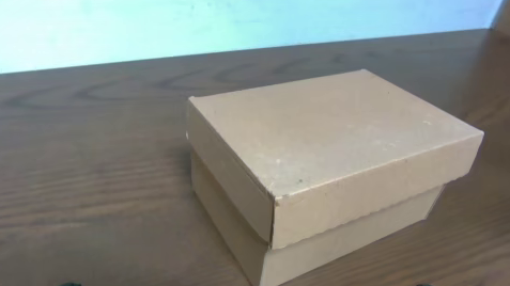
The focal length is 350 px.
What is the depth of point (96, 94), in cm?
48.0
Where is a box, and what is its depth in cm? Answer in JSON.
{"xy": [328, 154], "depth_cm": 22.9}
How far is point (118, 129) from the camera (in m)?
0.418
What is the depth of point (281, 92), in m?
0.299
